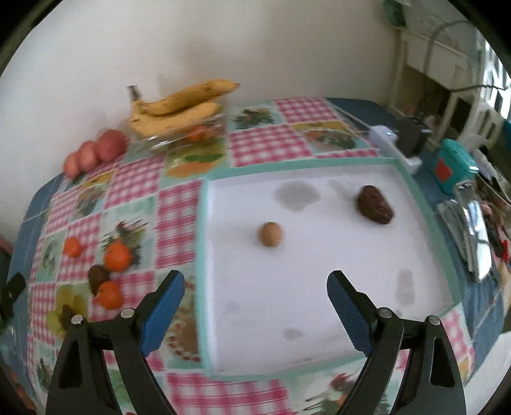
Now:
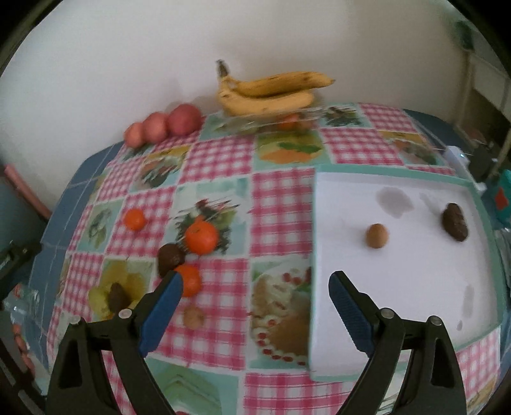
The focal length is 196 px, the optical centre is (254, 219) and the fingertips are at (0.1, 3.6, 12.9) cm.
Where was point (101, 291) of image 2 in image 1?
[55, 314]
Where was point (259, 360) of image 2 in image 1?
[174, 361]
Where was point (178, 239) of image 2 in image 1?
[104, 261]
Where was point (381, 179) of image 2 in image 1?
[281, 175]
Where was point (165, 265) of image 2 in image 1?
[94, 284]
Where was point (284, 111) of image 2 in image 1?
[186, 125]
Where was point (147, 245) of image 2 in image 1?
[84, 269]
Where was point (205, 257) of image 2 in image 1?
[125, 273]
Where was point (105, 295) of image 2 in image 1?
[58, 317]
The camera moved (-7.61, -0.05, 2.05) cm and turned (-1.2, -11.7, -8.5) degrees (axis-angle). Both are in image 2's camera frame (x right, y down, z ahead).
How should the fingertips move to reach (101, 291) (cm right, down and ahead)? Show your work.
In image 1: (55, 314)
Lens distortion: too large to triangulate
Estimated depth ≈ 18.7 cm
Right of the camera ≈ -20.2 cm
Down from the camera ≈ 9.5 cm
From the fingertips = (right, down, depth) - fingertips = (-20.2, 9.5, 18.7) - (0.1, 3.6, 12.9) = (-20.3, 5.9, 5.8) cm
Is that point where the fingertips would close? no
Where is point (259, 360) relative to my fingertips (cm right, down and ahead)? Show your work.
In image 1: (174, 361)
Lens distortion: too large to triangulate
Estimated depth ≈ 15.0 cm
Right of the camera ≈ 0.5 cm
Down from the camera ≈ 13.4 cm
From the fingertips = (right, down, depth) - fingertips = (0.5, 13.4, 15.0) - (0.1, 3.6, 12.9) = (0.4, 9.8, 2.1) cm
Is that point where the fingertips would close? no
